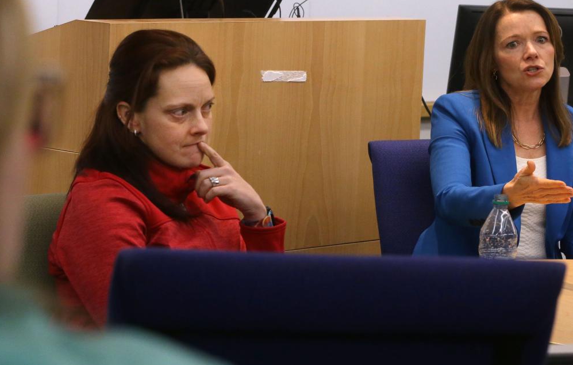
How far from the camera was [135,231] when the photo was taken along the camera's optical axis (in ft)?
10.9

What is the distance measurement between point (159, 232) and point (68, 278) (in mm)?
280

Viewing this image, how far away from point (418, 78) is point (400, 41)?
0.47ft

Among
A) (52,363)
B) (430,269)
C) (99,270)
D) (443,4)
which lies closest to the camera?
(52,363)

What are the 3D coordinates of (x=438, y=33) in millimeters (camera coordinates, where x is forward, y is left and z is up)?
(9456, -854, 836)

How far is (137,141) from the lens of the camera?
3.70m

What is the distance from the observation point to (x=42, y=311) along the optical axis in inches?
33.3

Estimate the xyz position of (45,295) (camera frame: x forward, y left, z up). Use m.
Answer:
(0.90, 0.13, -0.06)

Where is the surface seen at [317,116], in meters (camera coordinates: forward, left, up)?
(4.88, -0.09, 0.19)

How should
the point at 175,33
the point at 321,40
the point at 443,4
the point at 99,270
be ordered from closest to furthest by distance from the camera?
the point at 99,270
the point at 175,33
the point at 321,40
the point at 443,4

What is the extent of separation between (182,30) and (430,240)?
977 mm

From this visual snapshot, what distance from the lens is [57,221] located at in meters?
3.50

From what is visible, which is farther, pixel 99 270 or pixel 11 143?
pixel 99 270

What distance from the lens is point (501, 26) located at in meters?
5.14

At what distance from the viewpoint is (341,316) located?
148 centimetres

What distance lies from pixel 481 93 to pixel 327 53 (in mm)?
511

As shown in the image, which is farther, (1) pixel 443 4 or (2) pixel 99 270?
(1) pixel 443 4

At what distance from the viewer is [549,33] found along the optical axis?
510 cm

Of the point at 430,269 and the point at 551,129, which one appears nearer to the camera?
the point at 430,269

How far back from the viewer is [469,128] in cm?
488

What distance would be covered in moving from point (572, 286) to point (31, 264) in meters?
1.22

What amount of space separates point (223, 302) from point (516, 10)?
3.78 meters

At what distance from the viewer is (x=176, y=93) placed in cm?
371
